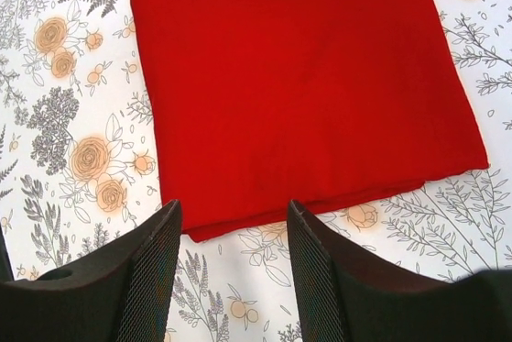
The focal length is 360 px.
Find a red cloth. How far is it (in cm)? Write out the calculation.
Pixel: (302, 78)
Opposite edges: (150, 98), (442, 32)
Size in the image = √((442 - 150)² + (98 - 32)²) = 299 px
Real size ≈ 20.8 cm
Depth = focal length · real size / size in the image = 360 · 20.8 / 299 = 25.0 cm
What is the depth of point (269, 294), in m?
0.245
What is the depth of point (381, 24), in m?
0.244
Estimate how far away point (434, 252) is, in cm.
22.2
